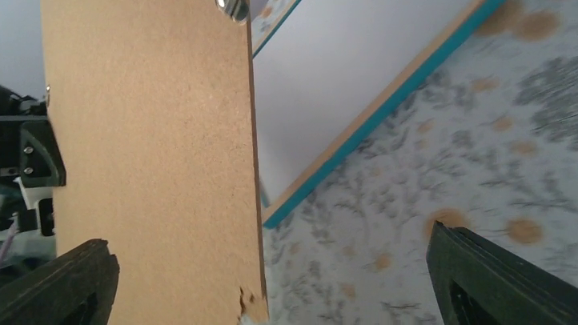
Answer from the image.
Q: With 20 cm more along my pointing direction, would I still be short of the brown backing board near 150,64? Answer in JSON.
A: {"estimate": false}
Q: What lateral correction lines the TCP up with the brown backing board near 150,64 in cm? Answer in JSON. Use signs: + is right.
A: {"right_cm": -6.3}
